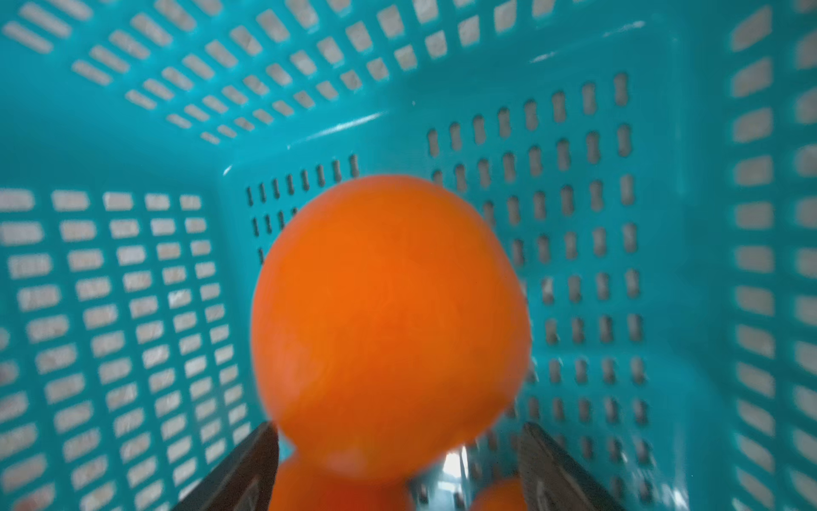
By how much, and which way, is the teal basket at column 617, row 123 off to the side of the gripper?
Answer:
In the left-right direction, the teal basket is displaced from the claw by 7.7cm to the right.
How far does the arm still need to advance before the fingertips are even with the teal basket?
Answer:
Along where the gripper points, the separation between its tips and the teal basket is 5.1cm.
